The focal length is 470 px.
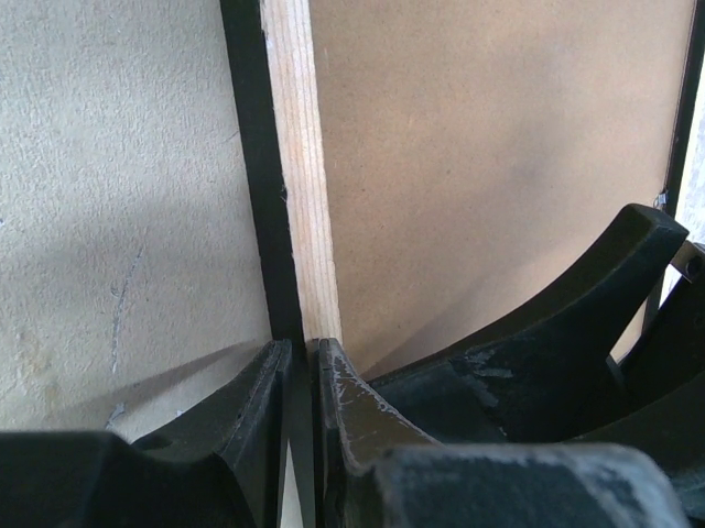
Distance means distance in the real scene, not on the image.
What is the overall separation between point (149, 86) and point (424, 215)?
107 mm

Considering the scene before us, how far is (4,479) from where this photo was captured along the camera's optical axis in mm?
30

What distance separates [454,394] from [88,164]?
0.423 ft

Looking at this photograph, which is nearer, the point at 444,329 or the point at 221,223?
the point at 221,223

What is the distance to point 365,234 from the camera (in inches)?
6.54

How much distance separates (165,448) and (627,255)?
0.135m

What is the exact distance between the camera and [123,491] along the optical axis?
0.119 ft

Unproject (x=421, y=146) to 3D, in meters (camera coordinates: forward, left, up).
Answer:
(0.175, -0.025, 0.043)

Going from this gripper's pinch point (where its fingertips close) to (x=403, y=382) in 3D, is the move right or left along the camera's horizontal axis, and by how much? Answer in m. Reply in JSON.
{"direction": "right", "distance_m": 0.033}

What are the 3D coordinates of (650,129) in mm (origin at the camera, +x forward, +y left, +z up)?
(307, -187, 85)

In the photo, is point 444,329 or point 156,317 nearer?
point 156,317

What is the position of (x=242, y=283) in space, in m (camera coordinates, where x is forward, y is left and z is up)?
(0.148, 0.035, -0.006)

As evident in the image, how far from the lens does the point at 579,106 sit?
9.57 inches

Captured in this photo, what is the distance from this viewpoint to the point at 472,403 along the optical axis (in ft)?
0.530

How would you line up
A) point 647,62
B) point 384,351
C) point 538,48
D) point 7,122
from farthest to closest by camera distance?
point 647,62
point 538,48
point 384,351
point 7,122

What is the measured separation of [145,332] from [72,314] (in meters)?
0.020

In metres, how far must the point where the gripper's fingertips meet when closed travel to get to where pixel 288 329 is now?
0.011

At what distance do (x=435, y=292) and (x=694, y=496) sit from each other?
11.4 centimetres

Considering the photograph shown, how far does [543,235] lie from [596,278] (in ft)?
0.349

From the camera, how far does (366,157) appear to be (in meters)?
0.159

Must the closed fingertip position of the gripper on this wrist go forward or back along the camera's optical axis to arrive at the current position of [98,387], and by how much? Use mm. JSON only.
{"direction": "back", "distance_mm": 22}

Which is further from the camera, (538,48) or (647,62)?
(647,62)

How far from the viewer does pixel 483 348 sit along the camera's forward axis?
0.155 m

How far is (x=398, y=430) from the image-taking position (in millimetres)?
78

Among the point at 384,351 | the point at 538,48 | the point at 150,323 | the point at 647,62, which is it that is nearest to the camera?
the point at 150,323

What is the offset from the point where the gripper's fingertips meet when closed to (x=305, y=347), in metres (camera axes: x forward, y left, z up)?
(0.005, 0.000, 0.000)

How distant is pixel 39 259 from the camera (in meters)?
0.109
